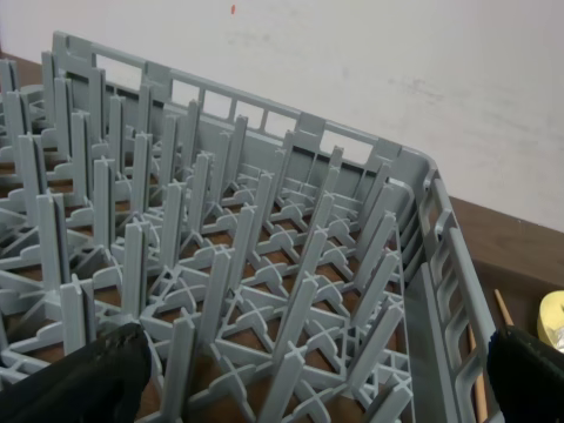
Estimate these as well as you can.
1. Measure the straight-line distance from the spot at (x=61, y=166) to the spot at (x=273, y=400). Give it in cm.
Roughly 30.4 cm
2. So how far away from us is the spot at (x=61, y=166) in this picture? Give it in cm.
Roughly 37.5 cm
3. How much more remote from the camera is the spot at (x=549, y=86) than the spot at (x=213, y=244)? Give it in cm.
Roughly 14.8 cm
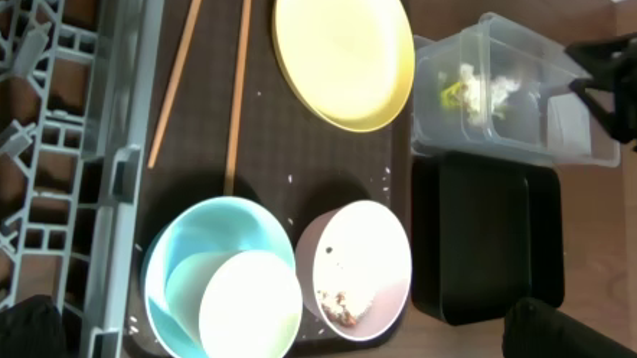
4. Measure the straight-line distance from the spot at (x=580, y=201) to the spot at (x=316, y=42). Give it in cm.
Roughly 58.0 cm
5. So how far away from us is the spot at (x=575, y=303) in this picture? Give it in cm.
Roughly 77.3 cm
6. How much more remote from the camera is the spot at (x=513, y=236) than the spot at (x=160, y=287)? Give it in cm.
Roughly 32.7 cm
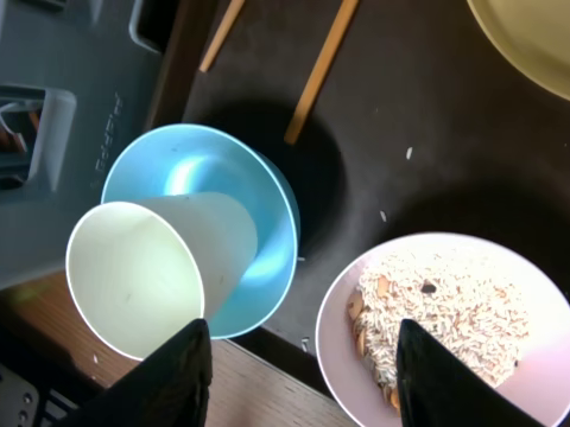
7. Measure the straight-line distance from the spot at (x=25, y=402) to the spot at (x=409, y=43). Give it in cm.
Roughly 38.7 cm
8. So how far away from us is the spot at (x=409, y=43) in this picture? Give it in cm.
Roughly 19.8 cm
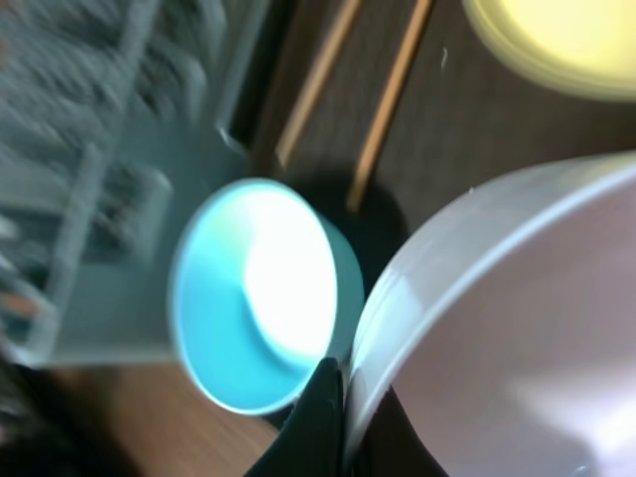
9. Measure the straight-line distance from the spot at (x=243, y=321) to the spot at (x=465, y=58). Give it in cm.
Roughly 20.2 cm
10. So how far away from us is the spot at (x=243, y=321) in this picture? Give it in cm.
Roughly 27.9 cm
